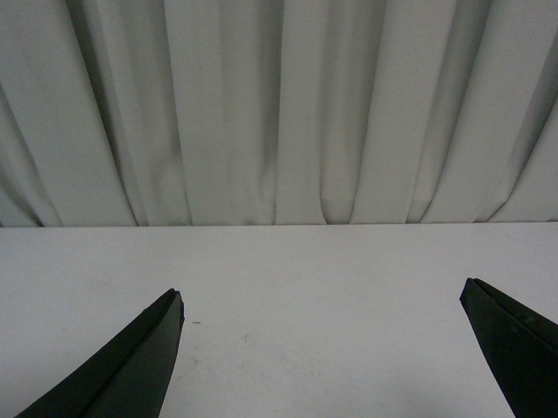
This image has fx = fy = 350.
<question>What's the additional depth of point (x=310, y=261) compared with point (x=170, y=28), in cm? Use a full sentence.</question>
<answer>How much farther point (x=310, y=261) is than point (x=170, y=28) from the camera: 11.2 cm.</answer>
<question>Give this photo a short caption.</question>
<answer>Open gripper over an empty white surface</answer>
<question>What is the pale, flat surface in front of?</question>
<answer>It is in front of a hanging, pleated grey-white fabric.</answer>
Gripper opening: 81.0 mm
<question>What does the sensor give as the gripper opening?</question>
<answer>81.0 mm</answer>
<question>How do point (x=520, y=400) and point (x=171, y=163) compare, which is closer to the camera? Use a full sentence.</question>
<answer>In the comparison between point (x=520, y=400) and point (x=171, y=163), the closer to the camera is point (x=520, y=400).</answer>
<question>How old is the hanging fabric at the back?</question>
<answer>The photo doesn't show how old the fabric is, so I can't tell.</answer>
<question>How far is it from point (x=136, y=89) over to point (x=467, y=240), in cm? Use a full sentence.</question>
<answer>In the real scene, point (x=136, y=89) and point (x=467, y=240) are separated by 56.4 cm, point to point.</answer>
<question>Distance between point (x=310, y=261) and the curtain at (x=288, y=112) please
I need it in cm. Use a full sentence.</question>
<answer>The straight-line distance between point (x=310, y=261) and the curtain at (x=288, y=112) is 22.4 cm.</answer>
